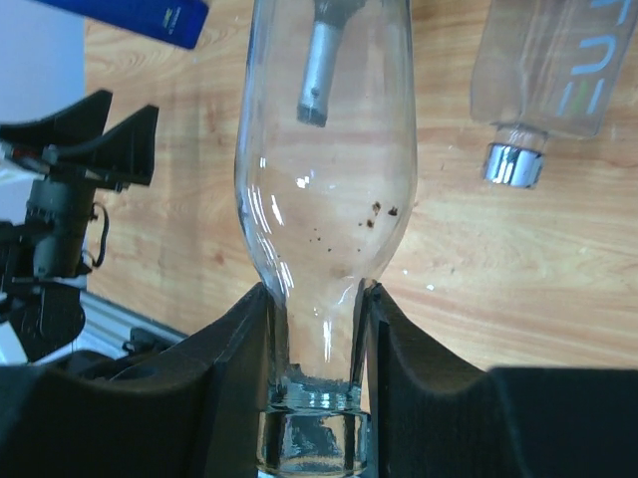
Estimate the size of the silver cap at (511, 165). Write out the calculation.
Physical size ~ 3.0 cm
Opposite edges: (487, 161), (539, 171)
Size in the image = sqrt((539 - 487)**2 + (171 - 161)**2) = 53 px
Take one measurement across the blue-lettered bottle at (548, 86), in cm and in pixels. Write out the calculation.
Physical size ~ 7.7 cm
Opposite edges: (475, 66), (608, 102)
Size in the image = sqrt((608 - 475)**2 + (102 - 66)**2) = 138 px
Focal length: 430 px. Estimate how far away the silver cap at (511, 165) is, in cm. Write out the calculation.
Distance from the camera = focal length * physical size / size in the image = 430 * 3.0 / 53 = 24.3 cm
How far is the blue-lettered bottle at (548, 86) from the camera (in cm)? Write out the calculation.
Distance from the camera = focal length * physical size / size in the image = 430 * 7.7 / 138 = 24.0 cm
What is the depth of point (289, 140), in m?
0.12
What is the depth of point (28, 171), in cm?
39.5
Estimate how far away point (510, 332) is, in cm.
33.6
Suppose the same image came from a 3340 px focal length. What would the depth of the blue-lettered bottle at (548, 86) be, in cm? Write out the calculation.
Distance from the camera = focal length * physical size / size in the image = 3340 * 7.7 / 138 = 186.4 cm
